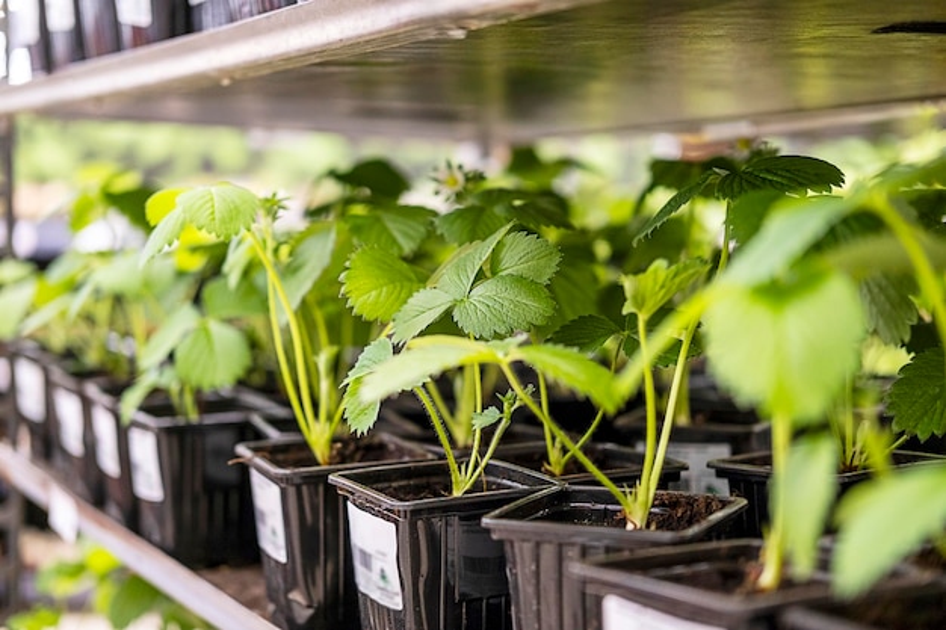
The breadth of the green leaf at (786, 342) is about 5 cm.
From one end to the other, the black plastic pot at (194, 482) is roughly 10 cm.
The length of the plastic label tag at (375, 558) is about 5 cm.
